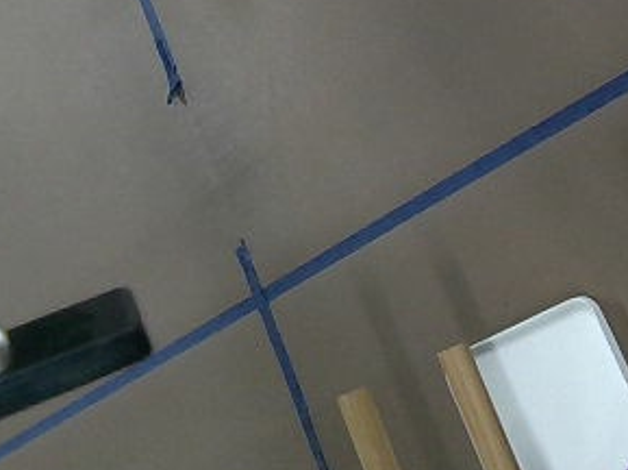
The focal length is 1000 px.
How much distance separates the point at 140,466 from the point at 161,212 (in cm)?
19.5

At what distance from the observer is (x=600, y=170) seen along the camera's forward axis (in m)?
0.52

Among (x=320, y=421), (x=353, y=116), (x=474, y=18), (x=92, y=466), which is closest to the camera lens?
(x=474, y=18)

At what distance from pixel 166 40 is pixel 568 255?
0.34m

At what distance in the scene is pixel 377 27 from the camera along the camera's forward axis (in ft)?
1.99

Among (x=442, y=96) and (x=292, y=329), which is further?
(x=292, y=329)

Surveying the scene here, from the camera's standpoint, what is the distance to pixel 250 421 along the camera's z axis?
715mm

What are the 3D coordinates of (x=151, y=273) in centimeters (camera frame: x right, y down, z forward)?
(-11.7, 2.7, 76.7)

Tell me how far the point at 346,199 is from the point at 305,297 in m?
0.07

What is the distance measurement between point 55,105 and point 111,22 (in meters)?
0.09

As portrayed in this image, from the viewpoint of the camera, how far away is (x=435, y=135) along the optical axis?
0.58 meters

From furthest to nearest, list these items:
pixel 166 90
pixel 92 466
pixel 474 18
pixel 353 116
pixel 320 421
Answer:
pixel 92 466 → pixel 166 90 → pixel 320 421 → pixel 353 116 → pixel 474 18

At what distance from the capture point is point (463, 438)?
598 mm

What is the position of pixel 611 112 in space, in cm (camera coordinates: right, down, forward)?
(15.5, -6.4, 50.9)

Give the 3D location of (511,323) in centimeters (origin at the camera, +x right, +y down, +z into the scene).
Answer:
(11.2, 5.0, 56.7)

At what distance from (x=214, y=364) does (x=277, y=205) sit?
131mm

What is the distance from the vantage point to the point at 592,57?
0.51 meters

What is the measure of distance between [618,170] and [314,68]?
219 millimetres

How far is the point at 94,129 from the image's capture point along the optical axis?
2.603 ft

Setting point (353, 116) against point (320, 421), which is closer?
point (353, 116)

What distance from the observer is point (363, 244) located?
632 mm

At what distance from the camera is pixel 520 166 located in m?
0.55

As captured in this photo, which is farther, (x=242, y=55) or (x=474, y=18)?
(x=242, y=55)
